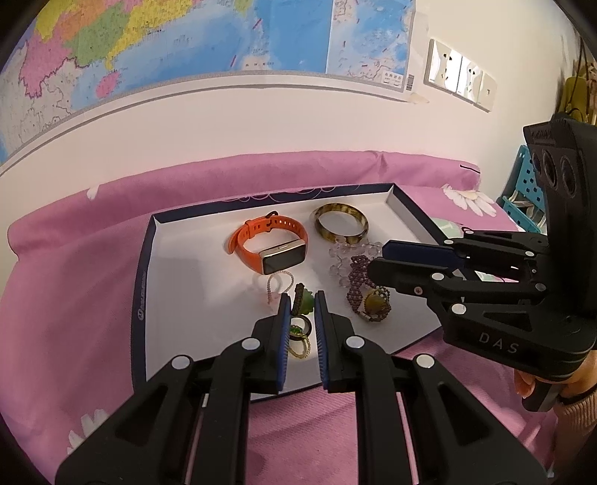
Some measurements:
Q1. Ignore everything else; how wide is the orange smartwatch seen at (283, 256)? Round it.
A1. Around 7 centimetres.

